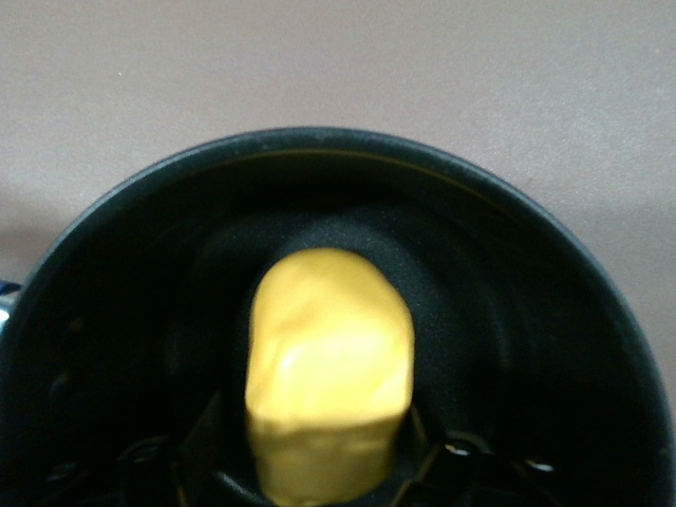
**how far between the pot at (117,275) and pixel (527,356)**
5.5 in

**Give me the range from the camera to the pot at (117,275).**
4.7 in

**From the camera's point of view, which is nearer: pixel (640,484) or pixel (146,55)?**
pixel (640,484)

**need distance pixel (361,461) to the potato at (329,370)**
1.3 in

**From where this photo was taken, how far away is the potato at (329,370)?**
4.9 in

**What's the depth of pixel (642,321) in this frame?**
6.6 in

